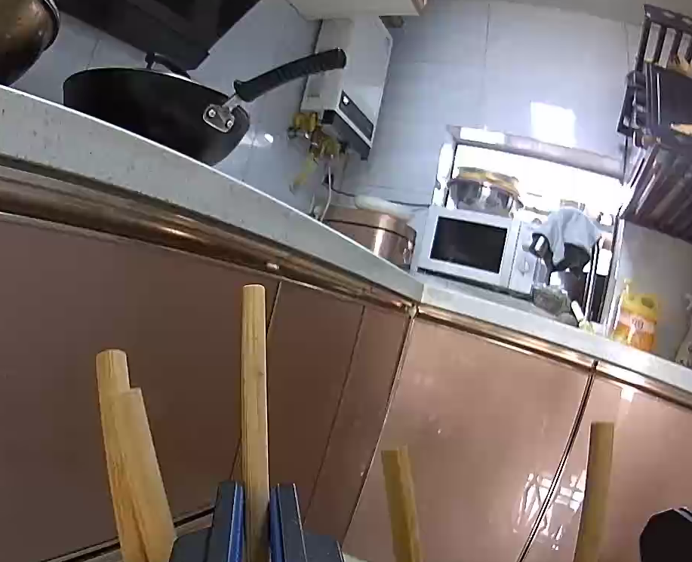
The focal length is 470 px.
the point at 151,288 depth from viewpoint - 37 centimeters.
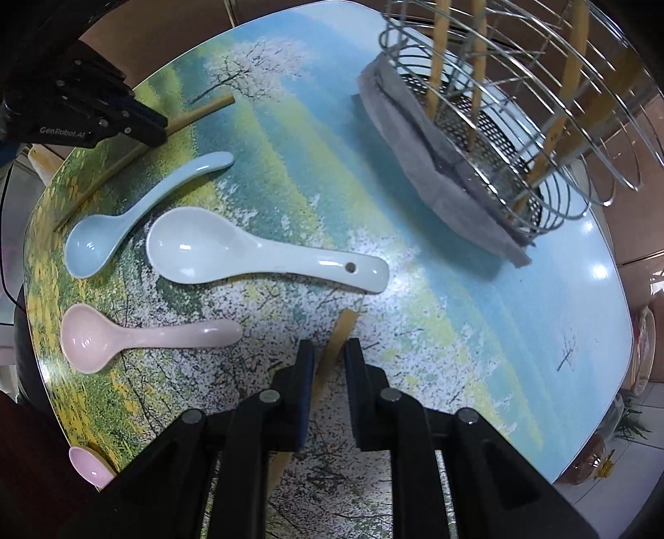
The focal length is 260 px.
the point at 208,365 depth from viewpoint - 18 centimeters.
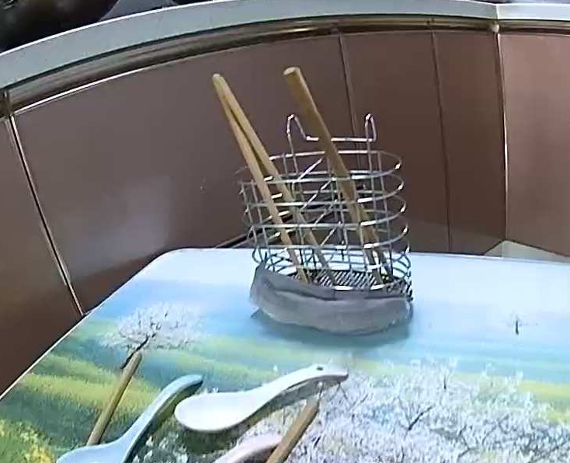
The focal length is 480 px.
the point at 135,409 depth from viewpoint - 36 centimeters.
